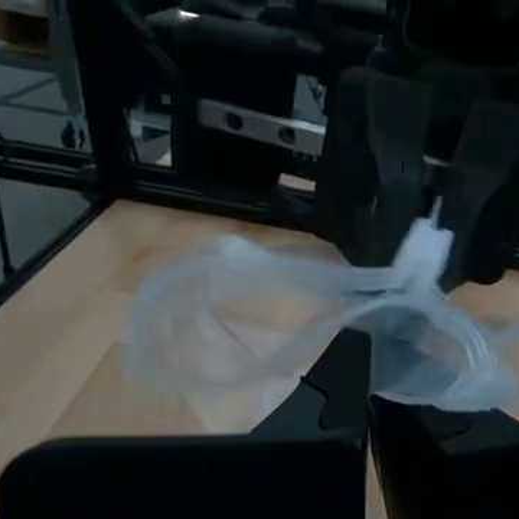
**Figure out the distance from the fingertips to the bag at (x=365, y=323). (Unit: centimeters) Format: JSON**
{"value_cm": 0.9}

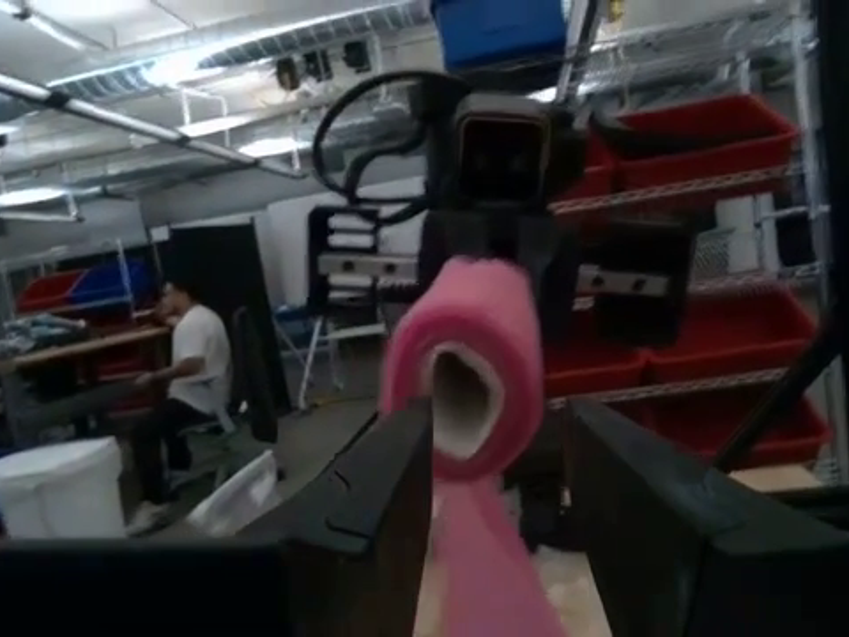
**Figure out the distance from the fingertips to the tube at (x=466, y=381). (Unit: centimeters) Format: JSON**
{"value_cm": 2.4}

